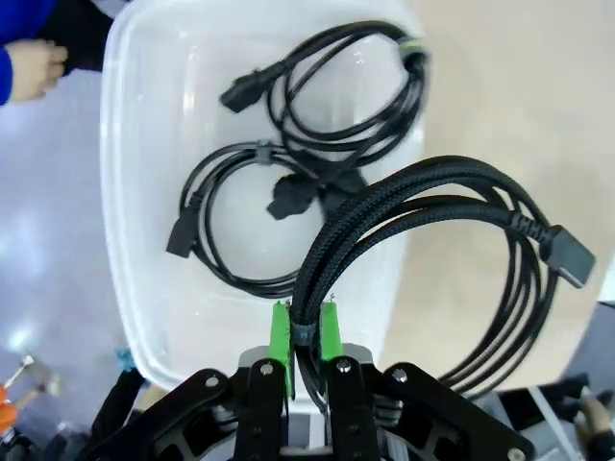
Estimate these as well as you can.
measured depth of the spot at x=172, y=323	33 cm
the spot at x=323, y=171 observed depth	28 cm
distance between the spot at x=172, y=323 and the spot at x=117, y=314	144 cm
